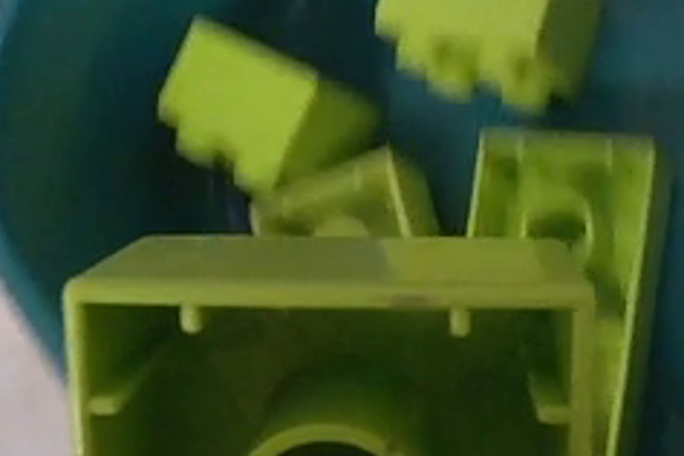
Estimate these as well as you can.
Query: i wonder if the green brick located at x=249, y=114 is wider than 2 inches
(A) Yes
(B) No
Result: (B) No
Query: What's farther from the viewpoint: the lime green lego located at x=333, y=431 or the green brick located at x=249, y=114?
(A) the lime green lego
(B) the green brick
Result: (B) the green brick
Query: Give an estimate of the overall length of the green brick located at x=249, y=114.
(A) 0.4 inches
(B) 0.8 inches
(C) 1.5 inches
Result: (C) 1.5 inches
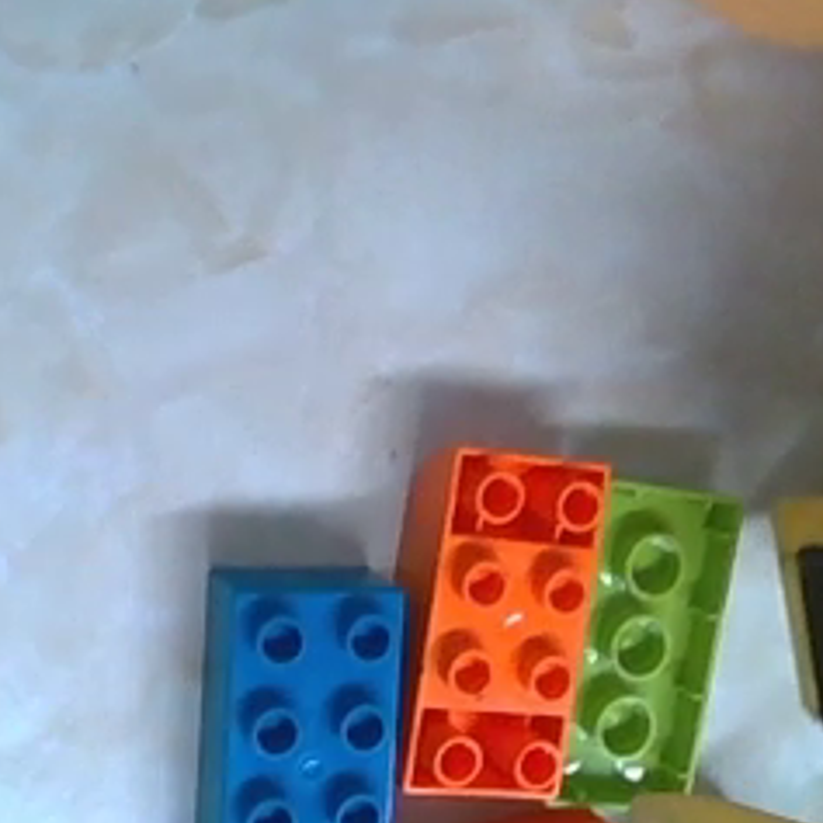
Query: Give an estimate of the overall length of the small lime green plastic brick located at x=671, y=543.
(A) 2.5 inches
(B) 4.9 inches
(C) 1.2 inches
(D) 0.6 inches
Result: (A) 2.5 inches
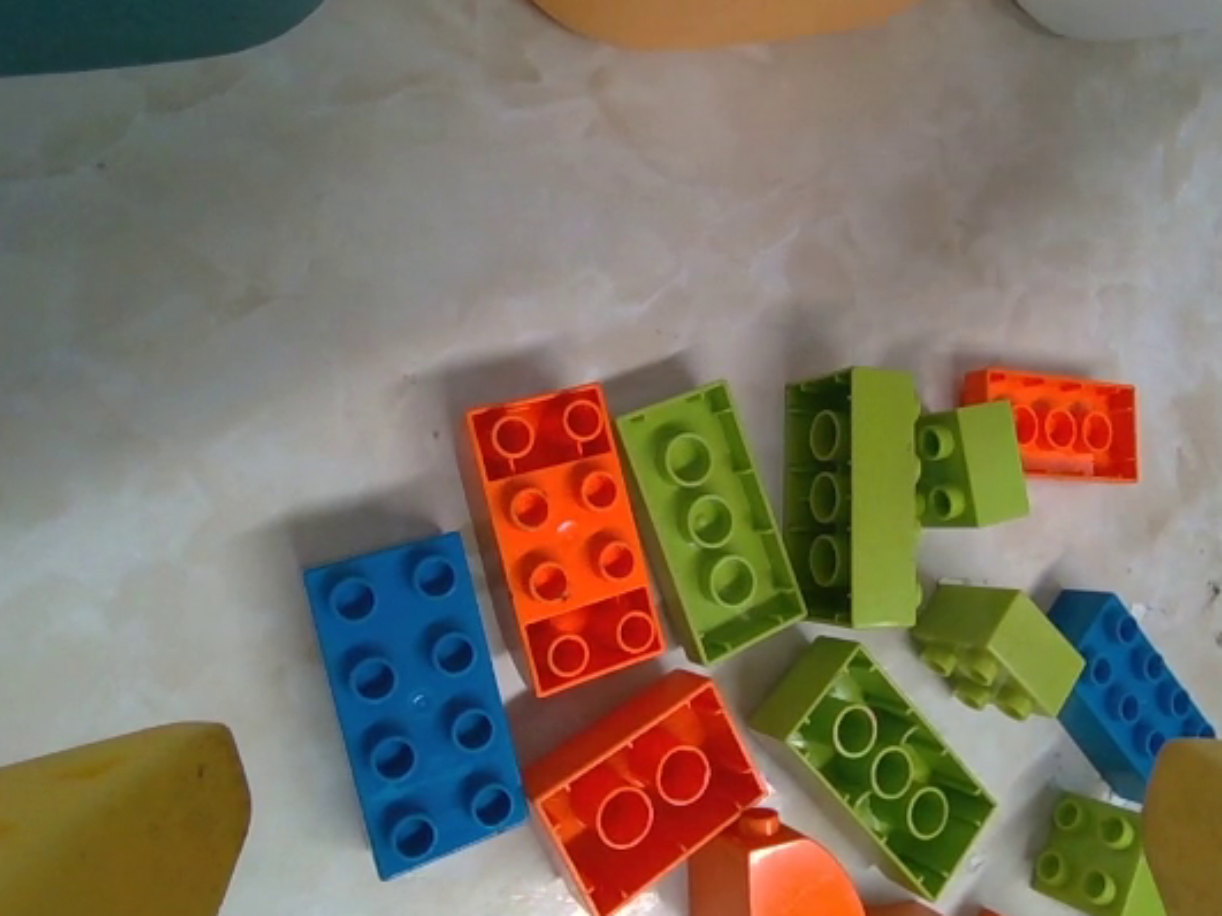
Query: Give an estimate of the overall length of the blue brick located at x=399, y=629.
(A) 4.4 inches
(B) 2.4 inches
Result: (B) 2.4 inches
